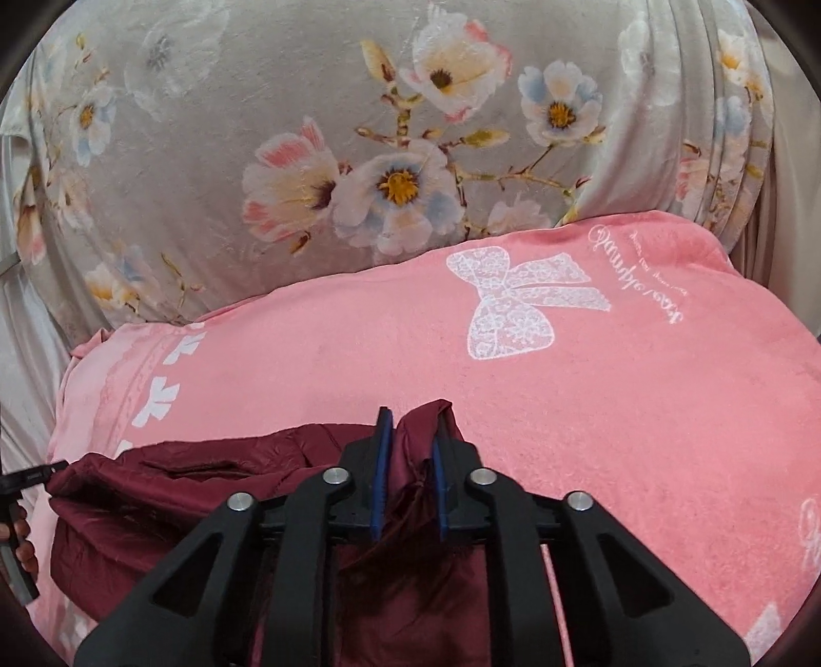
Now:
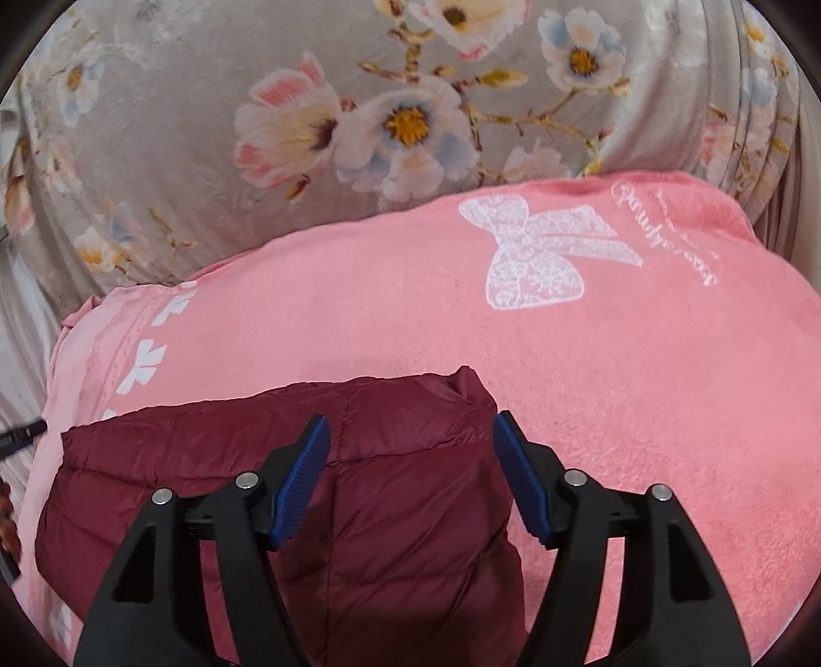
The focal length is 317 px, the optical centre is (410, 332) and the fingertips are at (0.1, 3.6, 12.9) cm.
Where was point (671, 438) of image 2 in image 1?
[624, 463]
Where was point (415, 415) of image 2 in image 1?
[404, 442]
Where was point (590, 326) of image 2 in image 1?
[557, 370]
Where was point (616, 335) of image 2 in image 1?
[579, 377]
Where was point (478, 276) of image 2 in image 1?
[461, 330]
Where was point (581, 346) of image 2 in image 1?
[547, 389]
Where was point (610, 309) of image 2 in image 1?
[576, 354]
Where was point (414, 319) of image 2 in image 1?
[405, 368]
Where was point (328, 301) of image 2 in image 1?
[331, 351]
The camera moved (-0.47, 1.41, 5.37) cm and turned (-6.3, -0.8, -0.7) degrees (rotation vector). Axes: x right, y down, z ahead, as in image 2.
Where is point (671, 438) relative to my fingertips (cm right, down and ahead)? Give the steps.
Match in image 1: (624, 463)
Lens distortion: too large to triangulate
Depth by eye ≈ 15.3 cm
Right of the camera ≈ 18.1 cm
Down from the camera ≈ 7.3 cm
From the fingertips = (right, down, depth) - fingertips = (18.1, 7.3, 15.3) - (0.1, 3.6, 12.9) = (18.0, 3.7, 2.4) cm
Between the fingers? no
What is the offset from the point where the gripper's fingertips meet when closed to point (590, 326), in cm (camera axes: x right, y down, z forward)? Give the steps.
Match in image 1: (557, 370)
Lens distortion: too large to triangulate
Depth by eye ≈ 24.8 cm
Right of the camera ≈ 16.0 cm
Down from the camera ≈ -0.6 cm
From the fingertips = (right, down, depth) - fingertips = (16.0, -0.6, 24.8) - (0.1, 3.6, 12.9) = (15.9, -4.2, 11.9) cm
Between the fingers? no
